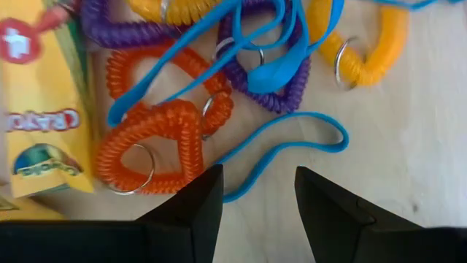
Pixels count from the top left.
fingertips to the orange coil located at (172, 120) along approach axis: 6 millimeters.
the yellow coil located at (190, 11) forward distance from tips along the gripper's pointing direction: 20 millimeters.
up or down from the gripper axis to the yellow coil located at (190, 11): Up.
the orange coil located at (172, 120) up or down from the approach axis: Up.
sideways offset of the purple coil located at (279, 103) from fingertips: Right by 13 millimeters.
